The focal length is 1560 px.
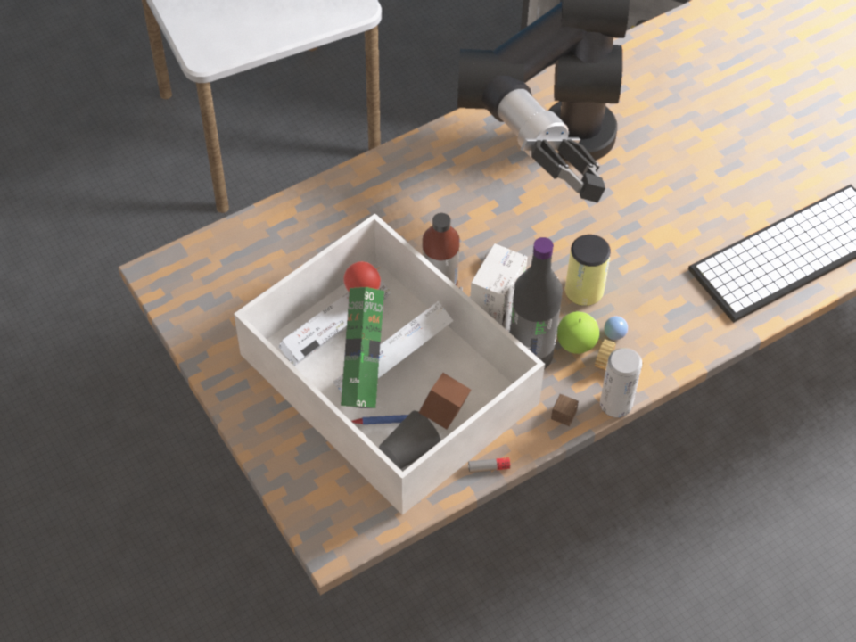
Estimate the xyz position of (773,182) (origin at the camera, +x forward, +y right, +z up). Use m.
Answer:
(2.796, 0.621, 0.249)

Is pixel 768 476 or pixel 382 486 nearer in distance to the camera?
pixel 382 486

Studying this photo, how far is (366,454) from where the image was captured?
2378 millimetres

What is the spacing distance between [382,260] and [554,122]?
14.78 inches

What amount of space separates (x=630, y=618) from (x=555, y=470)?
1.143 ft

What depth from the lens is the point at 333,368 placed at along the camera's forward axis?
2562 millimetres

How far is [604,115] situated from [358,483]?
0.857 meters

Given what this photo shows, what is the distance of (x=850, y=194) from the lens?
276.0 cm

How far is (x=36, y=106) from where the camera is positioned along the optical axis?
3722 mm

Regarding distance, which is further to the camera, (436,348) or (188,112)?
(188,112)

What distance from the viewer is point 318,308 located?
2.628 m

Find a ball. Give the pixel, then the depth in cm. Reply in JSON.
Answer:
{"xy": [615, 328], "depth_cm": 257.3}

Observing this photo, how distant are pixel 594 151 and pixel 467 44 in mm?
1145

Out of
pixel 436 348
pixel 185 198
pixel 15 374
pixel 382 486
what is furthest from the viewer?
pixel 185 198

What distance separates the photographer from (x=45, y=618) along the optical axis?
9.828 feet

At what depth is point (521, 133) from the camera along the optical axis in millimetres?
2585

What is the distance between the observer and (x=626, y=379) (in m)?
2.417

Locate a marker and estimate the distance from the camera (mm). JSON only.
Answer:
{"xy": [380, 419], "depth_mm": 2495}

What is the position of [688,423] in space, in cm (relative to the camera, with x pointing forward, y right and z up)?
(325.3, 54.5, -21.5)
